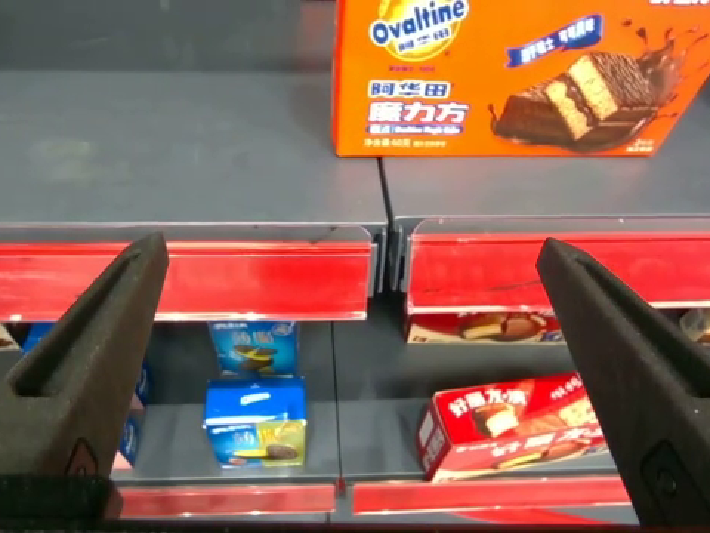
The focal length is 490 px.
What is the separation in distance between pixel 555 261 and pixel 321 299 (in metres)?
0.133

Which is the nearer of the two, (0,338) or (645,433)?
(645,433)

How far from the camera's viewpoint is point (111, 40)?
31.2cm

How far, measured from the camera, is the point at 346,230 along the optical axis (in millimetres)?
226

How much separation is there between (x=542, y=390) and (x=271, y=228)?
0.394 metres

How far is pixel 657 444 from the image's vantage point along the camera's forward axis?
83mm

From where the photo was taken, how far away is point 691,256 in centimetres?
23.9

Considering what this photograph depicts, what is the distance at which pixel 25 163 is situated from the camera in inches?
9.21

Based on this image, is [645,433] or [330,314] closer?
[645,433]

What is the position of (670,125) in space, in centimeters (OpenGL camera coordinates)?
(16.0, 7.2, -25.3)

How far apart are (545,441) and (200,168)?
44.3cm

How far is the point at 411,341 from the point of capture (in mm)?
648

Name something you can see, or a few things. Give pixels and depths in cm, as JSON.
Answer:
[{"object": "orange chocolate box", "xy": [531, 74], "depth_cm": 22.8}]

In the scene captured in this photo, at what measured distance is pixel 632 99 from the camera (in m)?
0.241

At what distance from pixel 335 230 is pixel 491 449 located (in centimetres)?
36.4

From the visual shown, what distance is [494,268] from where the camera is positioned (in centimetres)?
23.4

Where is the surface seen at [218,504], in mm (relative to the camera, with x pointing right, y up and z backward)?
(-157, -271, -534)

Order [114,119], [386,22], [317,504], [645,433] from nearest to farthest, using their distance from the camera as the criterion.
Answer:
[645,433] → [386,22] → [114,119] → [317,504]
